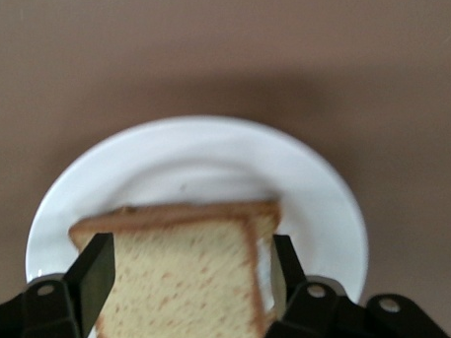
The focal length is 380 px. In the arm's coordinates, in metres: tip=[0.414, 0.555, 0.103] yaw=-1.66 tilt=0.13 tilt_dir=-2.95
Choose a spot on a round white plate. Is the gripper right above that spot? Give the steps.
Round white plate: pixel (198, 157)
Where the gripper would land: (197, 168)
Gap right in the image: about 0.001 m
Gap up in the image: about 0.009 m
Image right, in the arm's axes = (cos(yaw), sin(yaw)) = (cos(-1.66), sin(-1.66)) = (-0.089, -0.996)
Image up, in the arm's axes = (-sin(yaw), cos(yaw)) = (0.996, -0.089)
Move = gap right * image right + gap up * image up = 0.001 * (-0.089, -0.996) + 0.009 * (0.996, -0.089) = (0.009, -0.002) m
New position = tip + move = (0.414, 0.555) + (0.009, -0.002) = (0.423, 0.553) m
Length of the move = sqrt(0.009^2 + (-0.002)^2) = 0.009 m
Lined up (within 0.02 m)? 0.009 < 0.02, so yes
